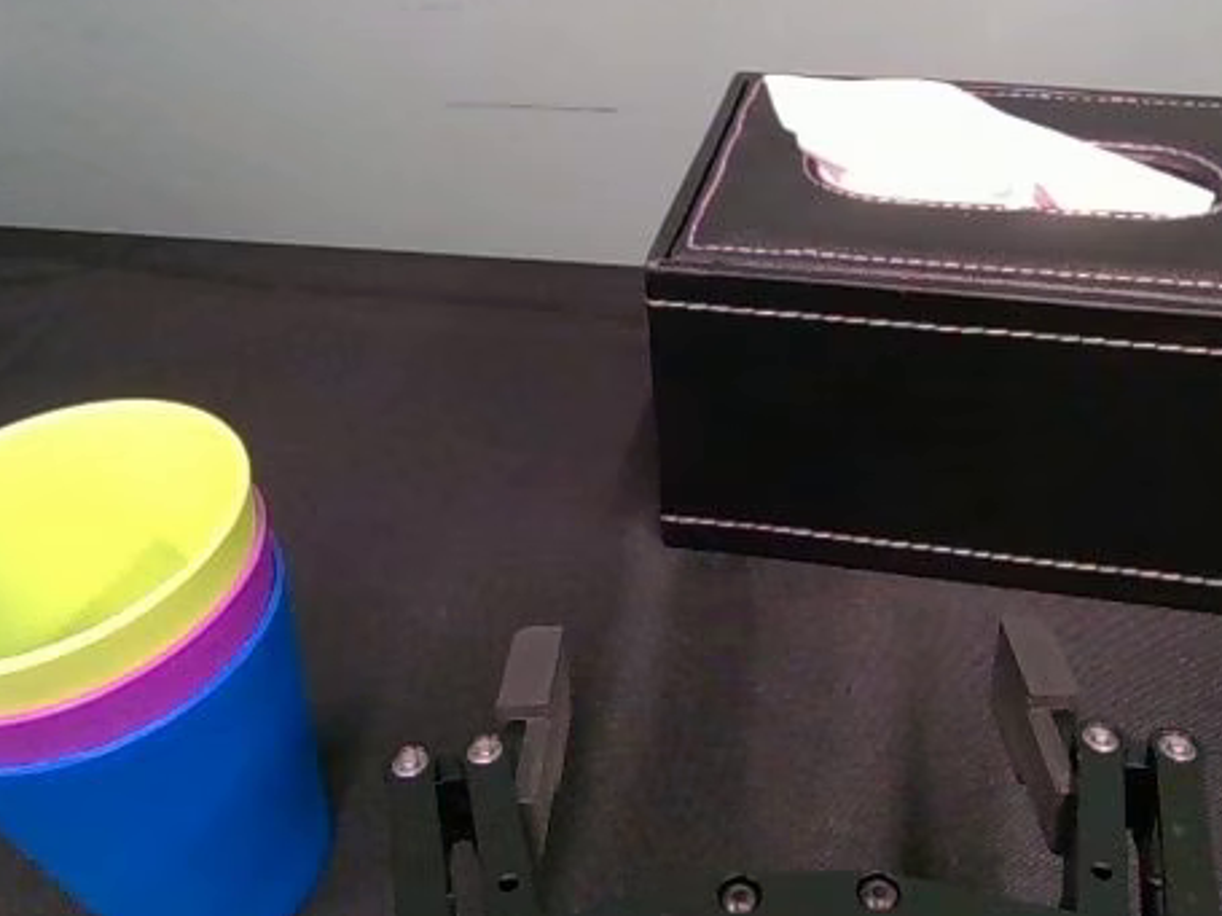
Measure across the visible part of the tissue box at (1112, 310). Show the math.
Real size ≈ 14.9 cm
Edges: (1095, 591), (1126, 95)
Apparent size = √((1126 − 1095)² + (591 − 95)²) = 497 px
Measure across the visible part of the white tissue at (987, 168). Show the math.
Real size ≈ 2.7 cm
Edges: (985, 204), (991, 107)
Apparent size = √((991 − 985)² + (204 − 107)²) = 97 px
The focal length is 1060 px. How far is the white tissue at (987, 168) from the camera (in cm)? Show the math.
Distance = focal length × real size ÷ apparent size = 1060 × 2.7 ÷ 97 = 29.5 cm
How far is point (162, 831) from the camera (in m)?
0.181
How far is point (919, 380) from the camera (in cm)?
25.6
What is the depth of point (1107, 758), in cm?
14.9
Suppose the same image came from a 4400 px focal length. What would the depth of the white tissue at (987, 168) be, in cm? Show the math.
Distance = focal length × real size ÷ apparent size = 4400 × 2.7 ÷ 97 = 122.5 cm
